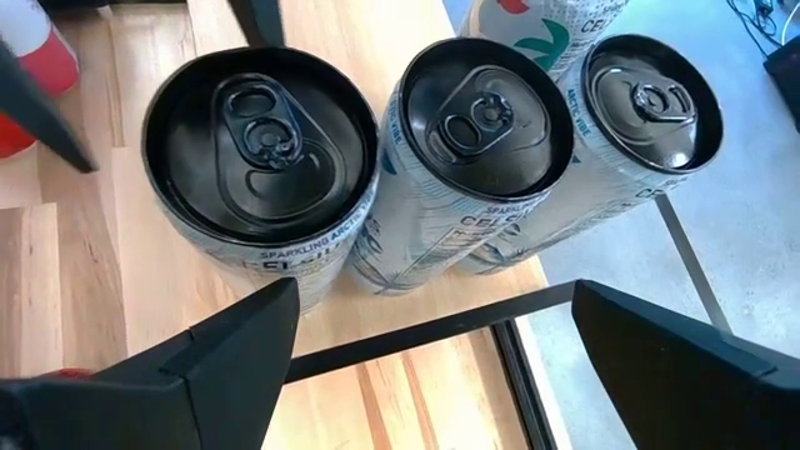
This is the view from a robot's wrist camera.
If the black-topped can at (259, 144) were nudged slightly to the right from the camera's view, would the black-topped can at (259, 144) and the tall silver printed beverage can at (476, 131) end up further apart or closer together? Closer together
If a lamp at the camera lit two equally pale objects, which would get less light, the tall silver printed beverage can at (476, 131) or the red can at (31, 38)? The red can
If a sonar at the camera pinged, whose echo would come back last, the tall silver printed beverage can at (476, 131) or the red can at (31, 38)? The red can
Rejecting the object shown lower in the frame, which of the black-topped can at (259, 144) or the red can at (31, 38) would be chosen? The red can
If the red can at (31, 38) rolls and bumps the tall silver printed beverage can at (476, 131), does the tall silver printed beverage can at (476, 131) get pushed right or left as the camera sees it? Right
To find the black-topped can at (259, 144) in the image after spotting the red can at (31, 38), should I look right or left? Right
